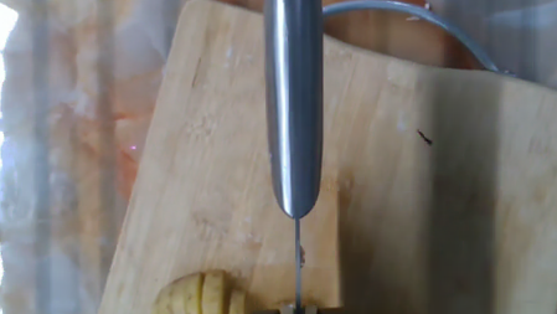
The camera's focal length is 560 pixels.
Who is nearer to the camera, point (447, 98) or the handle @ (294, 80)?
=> the handle @ (294, 80)
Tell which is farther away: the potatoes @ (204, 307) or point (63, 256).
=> point (63, 256)
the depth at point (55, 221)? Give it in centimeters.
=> 33.9 cm
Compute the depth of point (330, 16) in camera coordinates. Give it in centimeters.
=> 31.4 cm
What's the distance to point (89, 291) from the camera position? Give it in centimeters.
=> 33.6 cm
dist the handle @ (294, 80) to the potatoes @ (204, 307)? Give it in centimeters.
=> 17.3 cm
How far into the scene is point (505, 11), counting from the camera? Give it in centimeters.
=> 30.3 cm
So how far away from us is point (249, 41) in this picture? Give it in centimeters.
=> 30.5 cm
